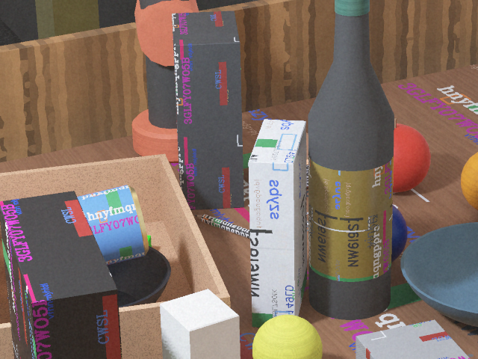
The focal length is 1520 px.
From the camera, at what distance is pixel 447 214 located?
5.175 feet

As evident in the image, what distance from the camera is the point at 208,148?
1.57 meters

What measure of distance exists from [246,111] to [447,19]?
0.33m

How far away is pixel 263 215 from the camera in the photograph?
1332mm

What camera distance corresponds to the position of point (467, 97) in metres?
1.86

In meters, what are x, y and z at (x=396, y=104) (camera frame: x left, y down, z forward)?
(-0.191, -0.091, 1.843)

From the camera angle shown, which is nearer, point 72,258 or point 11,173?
point 72,258

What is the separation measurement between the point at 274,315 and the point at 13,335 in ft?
0.94

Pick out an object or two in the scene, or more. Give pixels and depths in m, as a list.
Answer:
- bottle [350,178]: 1.329 m

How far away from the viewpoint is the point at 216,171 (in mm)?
1582

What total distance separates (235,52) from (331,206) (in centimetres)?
25.0

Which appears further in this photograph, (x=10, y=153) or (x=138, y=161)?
(x=10, y=153)

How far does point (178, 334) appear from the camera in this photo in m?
1.05

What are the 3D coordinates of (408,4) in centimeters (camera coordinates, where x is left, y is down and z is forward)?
(-21.6, -22.3, 195.1)

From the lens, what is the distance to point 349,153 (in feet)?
4.33

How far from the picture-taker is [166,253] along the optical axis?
1.51 meters

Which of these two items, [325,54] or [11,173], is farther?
[325,54]

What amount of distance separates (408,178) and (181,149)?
239 mm
